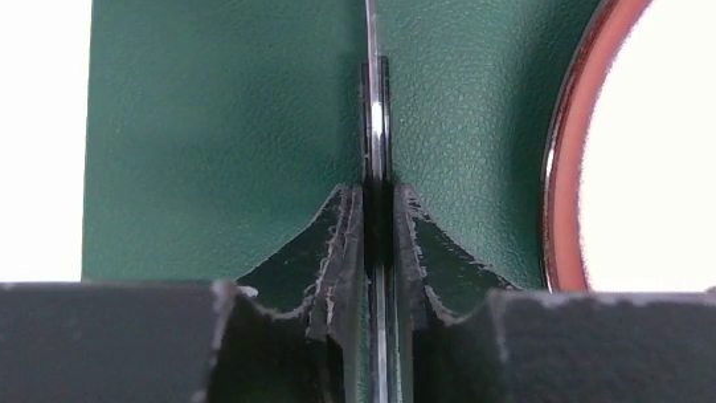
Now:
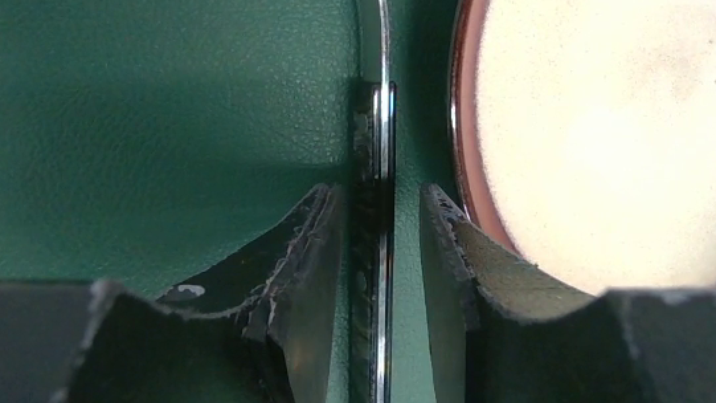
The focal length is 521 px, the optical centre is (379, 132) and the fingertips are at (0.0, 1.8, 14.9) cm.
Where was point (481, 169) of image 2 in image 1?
[576, 239]
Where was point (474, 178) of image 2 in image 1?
[563, 245]
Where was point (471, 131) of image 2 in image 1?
[569, 198]
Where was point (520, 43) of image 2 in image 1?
[644, 113]
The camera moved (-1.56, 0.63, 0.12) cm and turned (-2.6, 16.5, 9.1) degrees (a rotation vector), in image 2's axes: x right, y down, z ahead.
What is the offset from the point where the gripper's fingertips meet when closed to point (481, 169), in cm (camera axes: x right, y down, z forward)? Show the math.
In image 1: (576, 239)
Lens distortion: small
Corrected for the turn = (576, 239) rotated by (2.6, -16.5, -9.1) degrees = (428, 190)
Disparity in x = 428 − 481 = -53 px
Pixels from centre = 428 − 379 = 49 px
Depth = (focal length × move right − pixels from centre × move ahead) / disparity = (521 × (-1.56) − 49 × 0.12) / (-53) = (-812.76 − 5.88) / (-53) = -818.64 / (-53) = 15.4 cm
Right of the camera = (x − centre x) × depth / focal length = (481 − 379) × 15.4 / 521 = 3.0 cm
Down from the camera = (y − centre y) × depth / focal length = (169 − 132) × 15.4 / 521 = 1.1 cm
From the fingertips = (right, down, depth) − fingertips = (3.0, 1.1, 15.4) − (0.0, 1.8, 14.9) = (3.0, -0.7, 0.5) cm
Is that point where the fingertips would close? maybe
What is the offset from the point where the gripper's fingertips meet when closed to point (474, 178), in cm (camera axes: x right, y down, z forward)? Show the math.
In image 1: (563, 245)
Lens distortion: small
Corrected for the turn = (563, 245) rotated by (2.6, -16.5, -9.1) degrees = (418, 198)
Disparity in x = 418 − 474 = -56 px
Pixels from centre = 418 − 379 = 39 px
Depth = (focal length × move right − pixels from centre × move ahead) / disparity = (521 × (-1.56) − 39 × 0.12) / (-56) = (-812.76 − 4.68) / (-56) = -817.44 / (-56) = 14.6 cm
Right of the camera = (x − centre x) × depth / focal length = (474 − 379) × 14.6 / 521 = 2.7 cm
Down from the camera = (y − centre y) × depth / focal length = (178 − 132) × 14.6 / 521 = 1.3 cm
From the fingertips = (right, down, depth) − fingertips = (2.7, 1.3, 14.6) − (0.0, 1.8, 14.9) = (2.7, -0.5, -0.3) cm
Is that point where the fingertips would close? maybe
